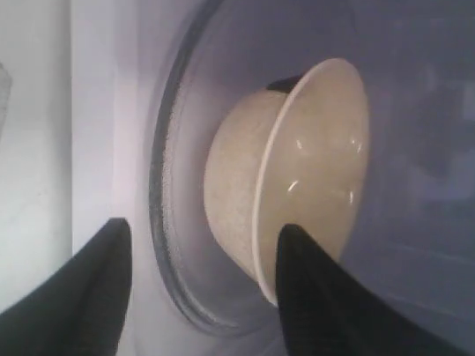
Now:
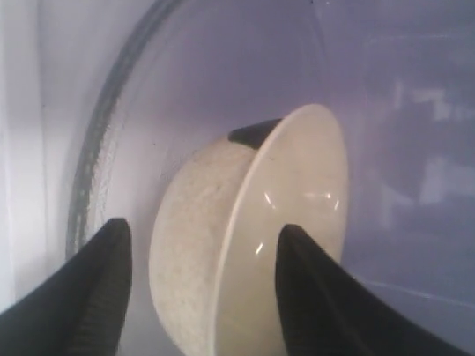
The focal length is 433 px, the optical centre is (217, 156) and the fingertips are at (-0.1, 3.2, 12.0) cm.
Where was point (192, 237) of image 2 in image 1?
[238, 163]
